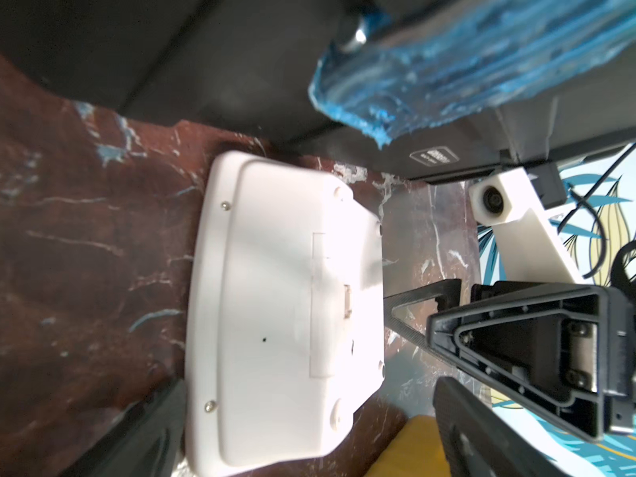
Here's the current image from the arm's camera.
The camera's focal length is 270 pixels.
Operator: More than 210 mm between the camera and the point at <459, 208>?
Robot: Yes
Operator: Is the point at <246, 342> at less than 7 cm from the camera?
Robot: No
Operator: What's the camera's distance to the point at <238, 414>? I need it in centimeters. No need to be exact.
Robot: 10 cm
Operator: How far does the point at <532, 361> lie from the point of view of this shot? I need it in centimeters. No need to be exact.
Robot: 14 cm
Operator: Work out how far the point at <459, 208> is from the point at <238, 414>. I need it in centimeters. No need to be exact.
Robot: 49 cm
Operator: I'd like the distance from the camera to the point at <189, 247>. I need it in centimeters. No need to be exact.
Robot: 11 cm
